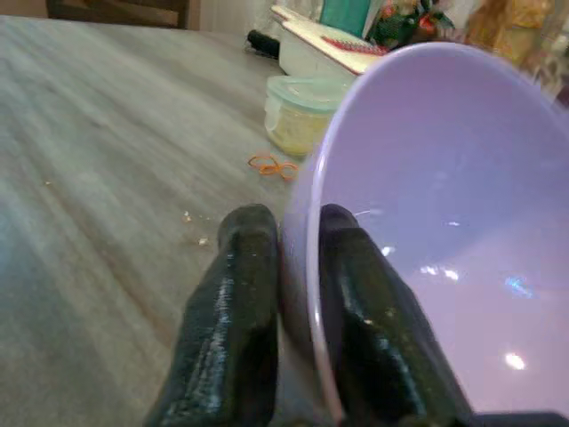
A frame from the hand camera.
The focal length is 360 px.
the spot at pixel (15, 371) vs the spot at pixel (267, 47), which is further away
spot at pixel (267, 47)
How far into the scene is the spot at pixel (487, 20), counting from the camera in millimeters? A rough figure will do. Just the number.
500
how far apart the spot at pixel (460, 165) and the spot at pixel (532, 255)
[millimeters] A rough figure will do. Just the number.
52
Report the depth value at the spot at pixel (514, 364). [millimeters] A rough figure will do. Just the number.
143
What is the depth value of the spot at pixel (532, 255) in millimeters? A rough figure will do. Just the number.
155
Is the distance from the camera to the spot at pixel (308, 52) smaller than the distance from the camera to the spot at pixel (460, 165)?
no
